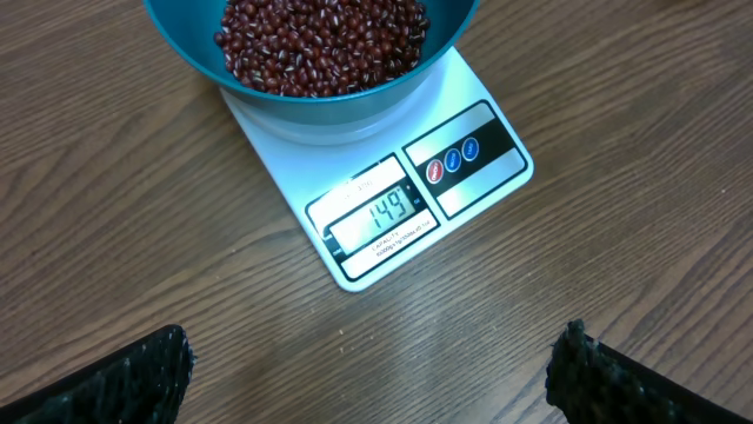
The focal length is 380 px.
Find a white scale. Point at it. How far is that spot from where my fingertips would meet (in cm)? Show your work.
Where the fingertips would meet: pixel (374, 348), depth ≈ 9.5 cm
White scale: pixel (382, 190), depth ≈ 24.3 cm
Forward = object depth - fingertip depth = 24.3 - 9.5 = 14.8 cm
Right of the fingertips ≈ 0.4 cm
Down from the fingertips ≈ -4.8 cm
Straight-line distance = √(forward² + right² + down²) = √(14.8² + 0.4² + (-4.8)²) = 15.6 cm
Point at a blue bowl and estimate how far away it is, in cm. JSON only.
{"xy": [186, 18], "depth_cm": 20.1}
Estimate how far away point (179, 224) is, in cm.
25.2
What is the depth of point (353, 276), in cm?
23.3
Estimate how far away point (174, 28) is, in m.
0.182
